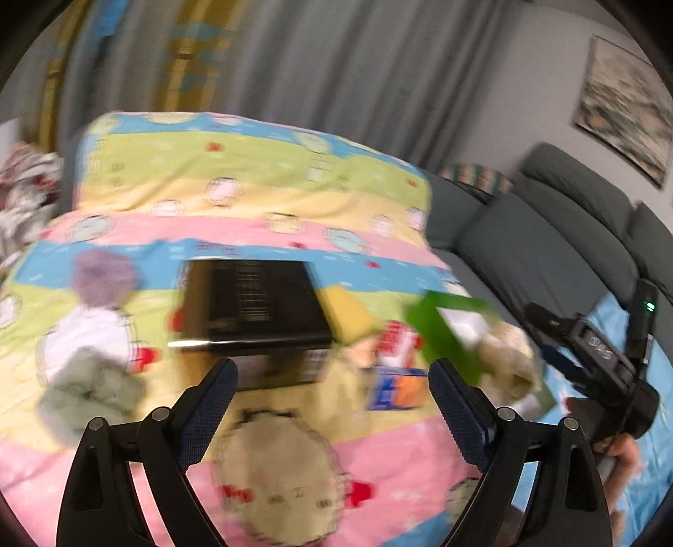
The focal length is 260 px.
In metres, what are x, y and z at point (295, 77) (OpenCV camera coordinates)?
(-0.146, -0.803, 0.738)

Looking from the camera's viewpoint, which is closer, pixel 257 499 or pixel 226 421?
pixel 257 499

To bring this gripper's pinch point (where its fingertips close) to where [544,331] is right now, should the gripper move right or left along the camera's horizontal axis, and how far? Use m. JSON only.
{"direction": "right", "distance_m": 0.172}

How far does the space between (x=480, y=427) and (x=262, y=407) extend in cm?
23.5

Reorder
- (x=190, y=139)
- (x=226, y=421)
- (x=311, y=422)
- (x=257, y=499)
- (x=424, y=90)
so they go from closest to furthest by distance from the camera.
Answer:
(x=257, y=499) < (x=226, y=421) < (x=311, y=422) < (x=190, y=139) < (x=424, y=90)

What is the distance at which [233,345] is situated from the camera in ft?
0.645

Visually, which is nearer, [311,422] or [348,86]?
[311,422]

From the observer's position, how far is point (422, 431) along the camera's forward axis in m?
0.277

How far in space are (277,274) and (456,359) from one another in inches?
10.14

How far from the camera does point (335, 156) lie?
0.634 metres

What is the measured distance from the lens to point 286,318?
0.758 ft

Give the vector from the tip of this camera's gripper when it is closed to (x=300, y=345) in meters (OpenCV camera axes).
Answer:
(-0.029, 0.015, 0.092)

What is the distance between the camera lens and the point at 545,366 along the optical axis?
533 millimetres

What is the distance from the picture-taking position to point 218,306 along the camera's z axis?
0.217m

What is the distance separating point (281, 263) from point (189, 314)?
0.400 feet

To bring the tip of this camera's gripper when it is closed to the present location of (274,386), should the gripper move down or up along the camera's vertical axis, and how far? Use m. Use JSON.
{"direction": "down", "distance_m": 0.070}

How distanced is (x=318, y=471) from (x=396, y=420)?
120 mm

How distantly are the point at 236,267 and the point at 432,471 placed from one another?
32.2 centimetres

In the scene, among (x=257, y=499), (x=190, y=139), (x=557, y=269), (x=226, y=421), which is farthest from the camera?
(x=557, y=269)

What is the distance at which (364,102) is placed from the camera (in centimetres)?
90.6

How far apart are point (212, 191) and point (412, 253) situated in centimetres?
53.2

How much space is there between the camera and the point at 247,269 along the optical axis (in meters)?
0.265

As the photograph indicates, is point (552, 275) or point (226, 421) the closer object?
point (226, 421)

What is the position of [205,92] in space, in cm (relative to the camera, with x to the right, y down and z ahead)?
(-47.1, -71.8, 66.0)

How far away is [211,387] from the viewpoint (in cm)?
8.4

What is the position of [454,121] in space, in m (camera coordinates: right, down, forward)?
(0.656, -0.911, 1.090)

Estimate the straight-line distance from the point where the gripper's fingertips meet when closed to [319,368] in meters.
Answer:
0.137
